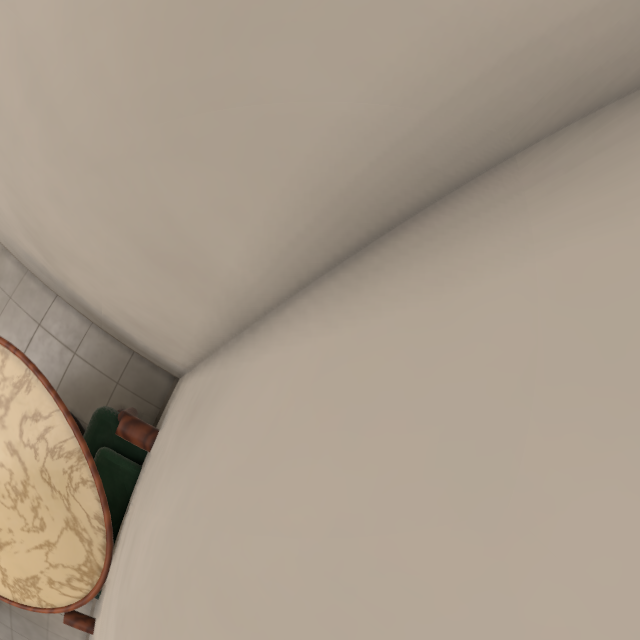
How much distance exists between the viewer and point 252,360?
169 mm

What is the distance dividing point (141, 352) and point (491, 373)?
1331 millimetres

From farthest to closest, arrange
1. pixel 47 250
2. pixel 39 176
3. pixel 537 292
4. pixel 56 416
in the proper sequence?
pixel 56 416
pixel 47 250
pixel 39 176
pixel 537 292

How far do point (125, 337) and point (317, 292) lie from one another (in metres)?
1.031

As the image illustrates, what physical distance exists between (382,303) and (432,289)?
1.9 cm

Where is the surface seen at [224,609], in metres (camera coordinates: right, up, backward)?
(-0.029, -0.087, -0.047)

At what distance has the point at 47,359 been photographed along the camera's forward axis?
38.43 inches

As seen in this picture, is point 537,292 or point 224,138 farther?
point 224,138

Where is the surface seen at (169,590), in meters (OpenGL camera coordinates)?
(-0.077, -0.139, -0.078)

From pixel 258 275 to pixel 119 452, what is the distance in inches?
42.13

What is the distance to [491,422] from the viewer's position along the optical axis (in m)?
0.033

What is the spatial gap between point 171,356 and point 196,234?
634 mm

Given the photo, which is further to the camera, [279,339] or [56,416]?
[56,416]

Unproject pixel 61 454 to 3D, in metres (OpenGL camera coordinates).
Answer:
(-0.733, -0.382, -0.477)

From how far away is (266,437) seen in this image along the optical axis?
92mm

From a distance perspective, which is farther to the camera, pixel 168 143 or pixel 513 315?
pixel 168 143

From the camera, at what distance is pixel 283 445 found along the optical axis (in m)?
0.079

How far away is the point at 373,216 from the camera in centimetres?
9.9

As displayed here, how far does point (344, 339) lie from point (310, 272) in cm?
6.7

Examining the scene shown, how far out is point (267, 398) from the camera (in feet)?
0.369

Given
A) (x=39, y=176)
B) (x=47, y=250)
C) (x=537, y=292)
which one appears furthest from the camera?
(x=47, y=250)

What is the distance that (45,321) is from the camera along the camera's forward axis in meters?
1.004

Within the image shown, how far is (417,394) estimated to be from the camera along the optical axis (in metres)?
0.049
